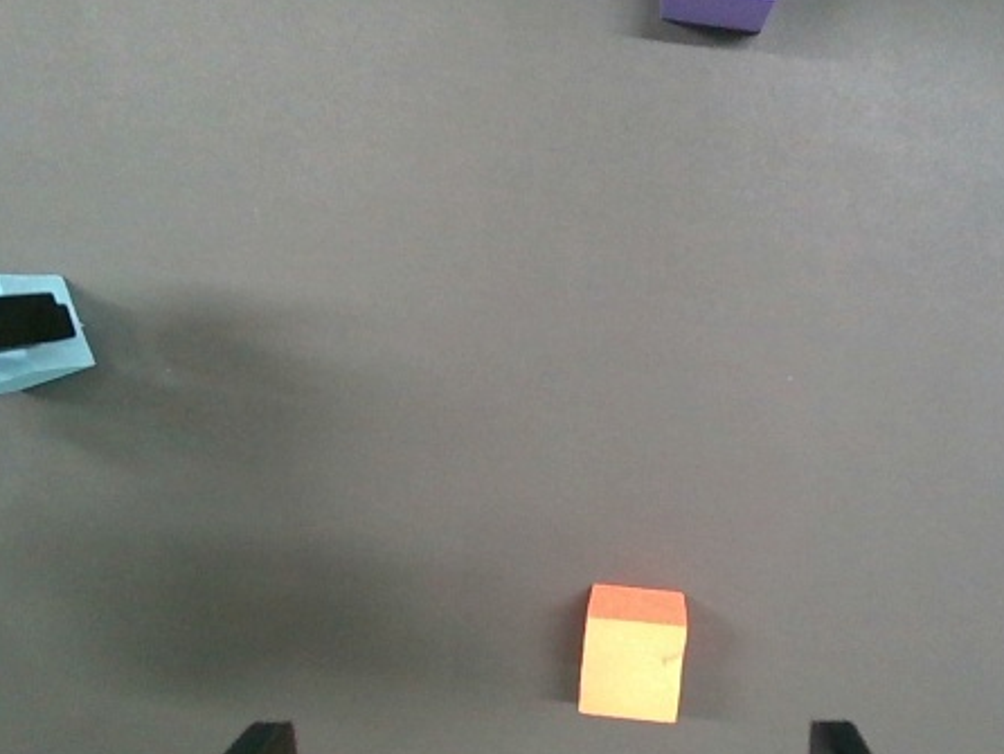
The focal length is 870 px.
Do you know how wide the orange block near (x=635, y=642) is, in m? Just the number. -> 0.059
What's the z-distance of the blue block near (x=25, y=367) from the camera, in m? Just the number. -> 0.526
What's the camera's distance to the orange block near (x=635, y=642), in m? Just the number. -> 0.528
